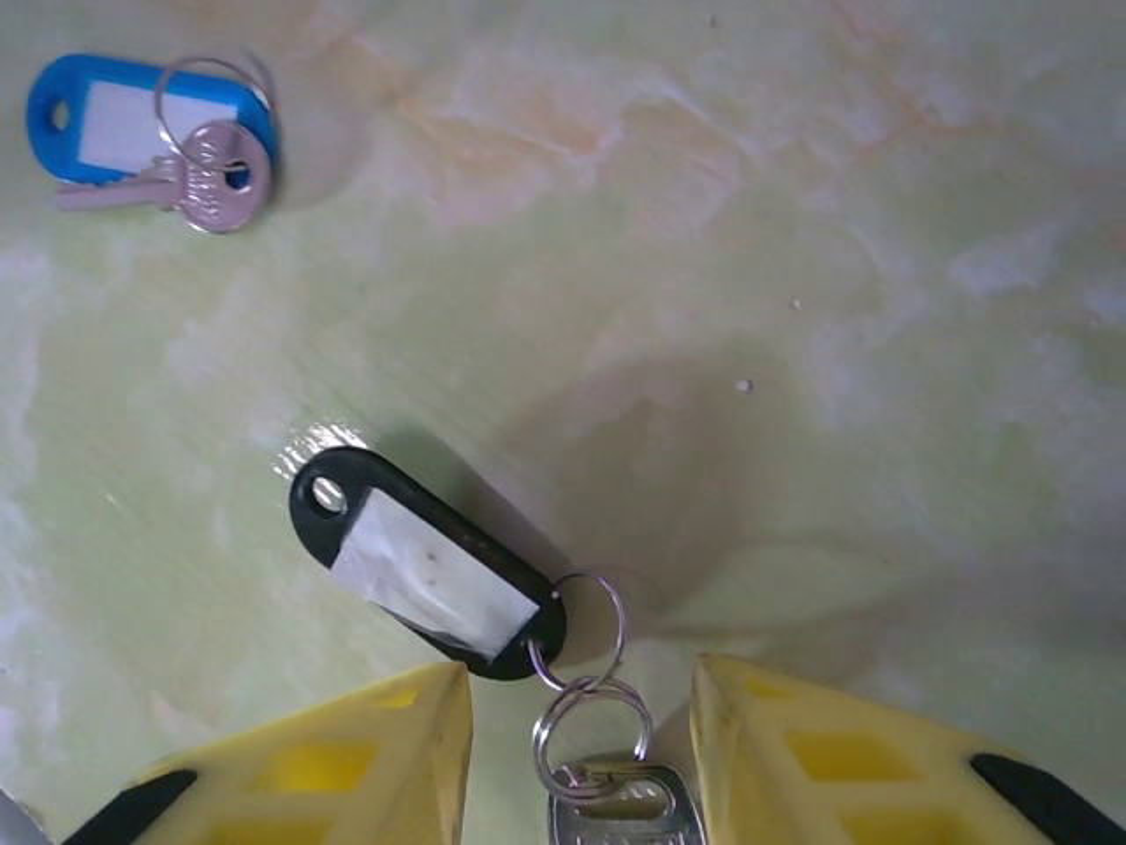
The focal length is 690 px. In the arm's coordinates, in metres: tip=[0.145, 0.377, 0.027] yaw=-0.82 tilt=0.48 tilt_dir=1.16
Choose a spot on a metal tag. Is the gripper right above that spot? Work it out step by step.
Metal tag: at (651, 810)
Where the gripper would land: (599, 655)
Gap right in the picture ≈ 0.008 m
Gap up in the picture ≈ -0.024 m
Picture right, in the arm's axes = (cos(yaw), sin(yaw)) = (cos(-0.82), sin(-0.82)) = (0.682, -0.731)
Picture up, in the arm's axes = (-sin(yaw), cos(yaw)) = (0.731, 0.682)
Move = gap right * picture right + gap up * picture up = 0.008 * (0.682, -0.731) + (-0.024) * (0.731, 0.682) = (-0.012, -0.022) m
New position = tip + move = (0.145, 0.377) + (-0.012, -0.022) = (0.133, 0.355) m
Distance to move = sqrt((-0.012)^2 + (-0.022)^2) = 0.025 m
Lined up (within 0.02 m)? 0.025 >= 0.02, so no
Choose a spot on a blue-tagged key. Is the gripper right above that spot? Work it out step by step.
Blue-tagged key: at (92, 122)
Where the gripper would land: (599, 655)
Gap right in the picture ≈ -0.085 m
Gap up in the picture ≈ 0.090 m
Picture right, in the arm's axes = (cos(yaw), sin(yaw)) = (cos(-0.82), sin(-0.82)) = (0.682, -0.731)
Picture up, in the arm's axes = (-sin(yaw), cos(yaw)) = (0.731, 0.682)
Move = gap right * picture right + gap up * picture up = -0.085 * (0.682, -0.731) + 0.090 * (0.731, 0.682) = (0.008, 0.124) m
New position = tip + move = (0.145, 0.377) + (0.008, 0.124) = (0.153, 0.501) m
Distance to move = sqrt(0.008^2 + 0.124^2) = 0.124 m
Lined up (within 0.02 m)? 0.124 >= 0.02, so no
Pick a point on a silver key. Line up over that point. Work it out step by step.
Silver key: at (217, 201)
Where the gripper would land: (599, 655)
Gap right in the picture ≈ -0.061 m
Gap up in the picture ≈ 0.075 m
Picture right, in the arm's axes = (cos(yaw), sin(yaw)) = (cos(-0.82), sin(-0.82)) = (0.682, -0.731)
Picture up, in the arm's axes = (-sin(yaw), cos(yaw)) = (0.731, 0.682)
Move = gap right * picture right + gap up * picture up = -0.061 * (0.682, -0.731) + 0.075 * (0.731, 0.682) = (0.013, 0.096) m
New position = tip + move = (0.145, 0.377) + (0.013, 0.096) = (0.158, 0.473) m
Distance to move = sqrt(0.013^2 + 0.096^2) = 0.097 m
Lined up before the move (within 0.02 m)? 0.097 >= 0.02, so no
